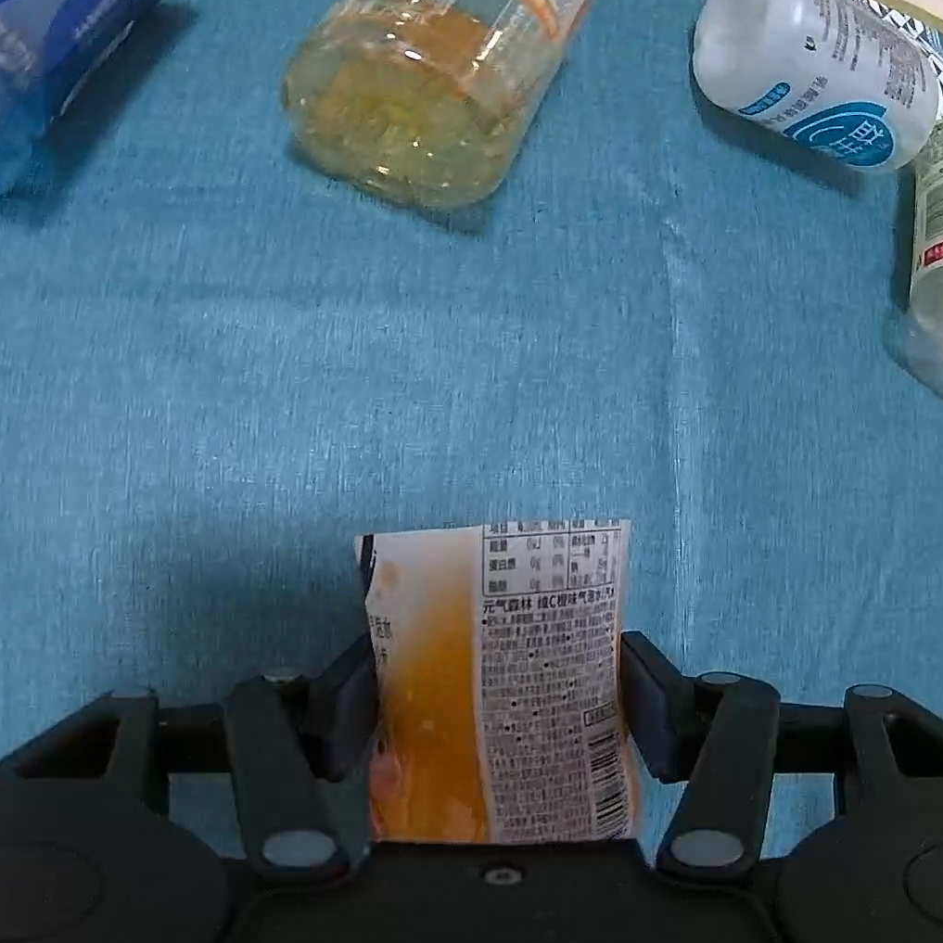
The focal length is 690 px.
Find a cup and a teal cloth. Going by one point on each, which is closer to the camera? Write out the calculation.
Cup: at (500, 684), depth ≈ 11.5 cm
Teal cloth: at (333, 369), depth ≈ 16.6 cm
Compare the depths: 11.5 < 16.6
Answer: cup
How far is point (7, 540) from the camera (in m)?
0.137
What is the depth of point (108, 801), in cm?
6.1
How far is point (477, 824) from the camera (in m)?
0.115
